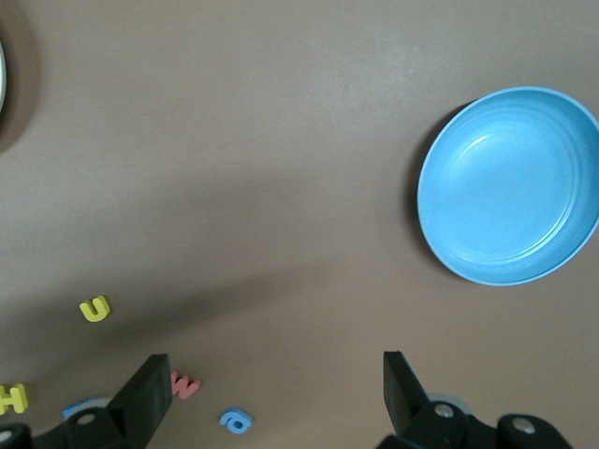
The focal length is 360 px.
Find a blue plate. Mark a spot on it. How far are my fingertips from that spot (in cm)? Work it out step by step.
Where the fingertips would meet: at (277, 357), depth ≈ 16.4 cm
Blue plate: at (508, 186), depth ≈ 37.4 cm
Forward = object depth − fingertip depth = 37.4 − 16.4 = 21.0 cm
Right of the fingertips ≈ 22.6 cm
Down from the fingertips ≈ -10.1 cm
Distance = √(forward² + right² + down²) = √(21.0² + 22.6² + (-10.1)²) = 32.5 cm
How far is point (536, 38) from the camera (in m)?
0.35
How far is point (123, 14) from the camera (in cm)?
32.4
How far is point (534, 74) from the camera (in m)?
0.36
